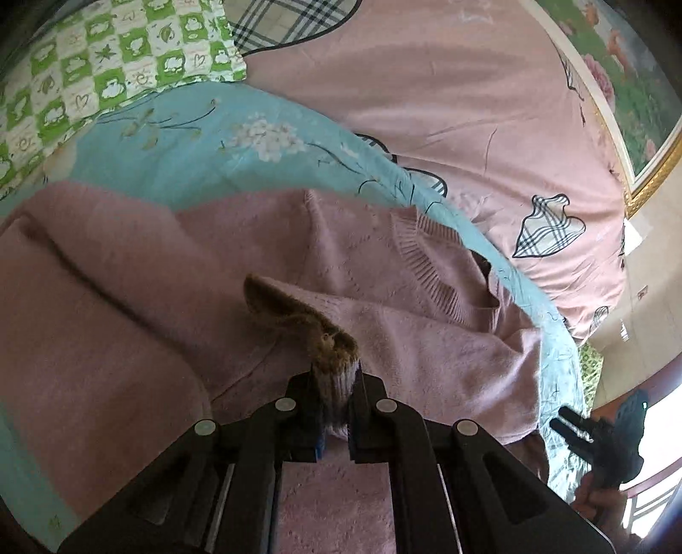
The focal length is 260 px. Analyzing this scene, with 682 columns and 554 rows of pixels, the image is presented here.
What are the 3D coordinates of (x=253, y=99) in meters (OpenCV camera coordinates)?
(-0.098, -0.223, 0.242)

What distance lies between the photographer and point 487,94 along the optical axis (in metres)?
0.24

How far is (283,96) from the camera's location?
29.8cm

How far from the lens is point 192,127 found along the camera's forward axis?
19.5 centimetres

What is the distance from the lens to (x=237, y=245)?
175 mm

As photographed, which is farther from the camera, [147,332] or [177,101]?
[177,101]

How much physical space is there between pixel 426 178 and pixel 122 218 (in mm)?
380

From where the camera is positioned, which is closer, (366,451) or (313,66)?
(366,451)

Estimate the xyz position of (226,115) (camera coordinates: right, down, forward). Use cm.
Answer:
(-11.6, -18.1, 21.7)

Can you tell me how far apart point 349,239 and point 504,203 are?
339 millimetres

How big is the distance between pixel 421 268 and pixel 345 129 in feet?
0.68

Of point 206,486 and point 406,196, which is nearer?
point 206,486

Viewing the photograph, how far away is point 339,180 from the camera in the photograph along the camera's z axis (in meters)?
0.26

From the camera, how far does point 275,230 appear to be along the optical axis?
0.629ft

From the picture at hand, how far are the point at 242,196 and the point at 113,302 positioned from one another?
0.13m

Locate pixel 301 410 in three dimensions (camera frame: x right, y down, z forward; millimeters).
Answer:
(-12, 42, 82)

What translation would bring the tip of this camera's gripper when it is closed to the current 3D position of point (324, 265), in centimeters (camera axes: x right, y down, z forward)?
(-0.8, -5.0, 6.0)

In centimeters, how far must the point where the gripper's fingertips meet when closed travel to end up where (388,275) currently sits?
11.6

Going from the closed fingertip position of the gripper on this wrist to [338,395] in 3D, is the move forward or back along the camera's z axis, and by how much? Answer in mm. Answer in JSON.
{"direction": "back", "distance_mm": 39}

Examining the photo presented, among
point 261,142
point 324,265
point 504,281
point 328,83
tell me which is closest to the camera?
point 324,265

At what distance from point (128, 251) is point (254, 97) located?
0.776 feet

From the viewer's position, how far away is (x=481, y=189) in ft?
1.19

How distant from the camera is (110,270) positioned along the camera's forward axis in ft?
0.39

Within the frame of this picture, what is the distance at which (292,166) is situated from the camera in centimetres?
24.0

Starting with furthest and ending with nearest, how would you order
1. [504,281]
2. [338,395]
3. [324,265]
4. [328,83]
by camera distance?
[504,281]
[328,83]
[324,265]
[338,395]

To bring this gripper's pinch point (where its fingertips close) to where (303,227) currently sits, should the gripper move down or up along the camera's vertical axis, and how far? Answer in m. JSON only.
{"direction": "up", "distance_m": 0.081}

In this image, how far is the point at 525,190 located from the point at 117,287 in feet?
1.75
